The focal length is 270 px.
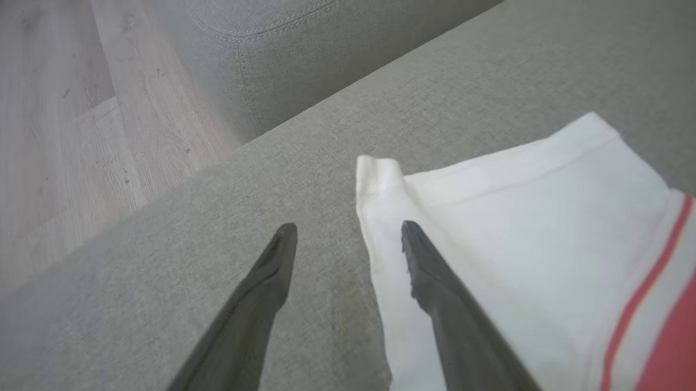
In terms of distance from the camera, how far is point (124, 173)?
2.079ft

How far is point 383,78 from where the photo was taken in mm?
190

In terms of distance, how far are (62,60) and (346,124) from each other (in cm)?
130.5

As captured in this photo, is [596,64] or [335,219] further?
[596,64]

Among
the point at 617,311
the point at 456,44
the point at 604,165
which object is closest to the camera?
the point at 617,311

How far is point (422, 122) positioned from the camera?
15.9 cm

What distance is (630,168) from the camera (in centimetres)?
12.2

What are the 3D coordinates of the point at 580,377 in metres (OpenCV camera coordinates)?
(0.082, 0.060, 0.088)

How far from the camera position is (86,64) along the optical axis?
834 mm

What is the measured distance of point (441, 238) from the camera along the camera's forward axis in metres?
0.12

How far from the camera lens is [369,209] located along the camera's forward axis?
129 millimetres

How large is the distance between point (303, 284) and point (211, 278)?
0.05 meters

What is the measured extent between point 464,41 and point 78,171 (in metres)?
0.91

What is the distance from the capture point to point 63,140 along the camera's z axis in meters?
0.70

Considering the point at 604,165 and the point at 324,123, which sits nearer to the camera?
the point at 604,165

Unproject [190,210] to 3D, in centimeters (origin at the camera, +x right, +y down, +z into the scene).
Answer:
(-9.6, 0.2, 16.0)

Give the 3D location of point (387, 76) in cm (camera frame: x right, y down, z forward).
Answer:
(2.9, -9.5, 19.1)

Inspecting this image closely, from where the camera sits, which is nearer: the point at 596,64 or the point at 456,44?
the point at 596,64

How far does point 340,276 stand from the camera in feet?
0.40

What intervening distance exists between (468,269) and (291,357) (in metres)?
0.08

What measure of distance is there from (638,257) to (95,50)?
4.470 ft

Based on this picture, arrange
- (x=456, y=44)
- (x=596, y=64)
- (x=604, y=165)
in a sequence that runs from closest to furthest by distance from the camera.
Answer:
1. (x=604, y=165)
2. (x=596, y=64)
3. (x=456, y=44)

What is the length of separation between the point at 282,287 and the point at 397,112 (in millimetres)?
130
